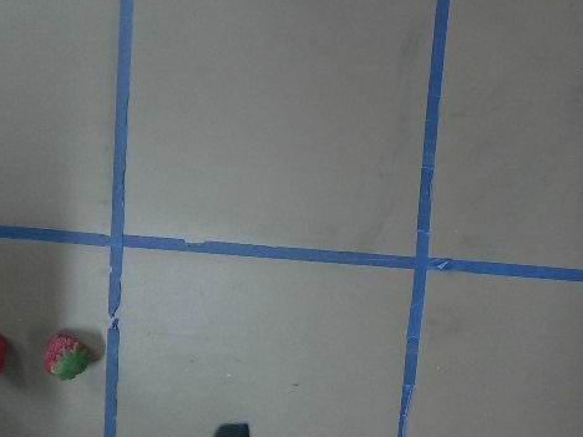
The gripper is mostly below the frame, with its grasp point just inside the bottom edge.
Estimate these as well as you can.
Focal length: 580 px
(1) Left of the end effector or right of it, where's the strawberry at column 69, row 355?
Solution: left
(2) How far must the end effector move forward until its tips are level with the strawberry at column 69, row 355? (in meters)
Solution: 0.279 m
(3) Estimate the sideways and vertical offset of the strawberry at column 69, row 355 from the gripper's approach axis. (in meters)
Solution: left: 0.256 m, down: 0.073 m
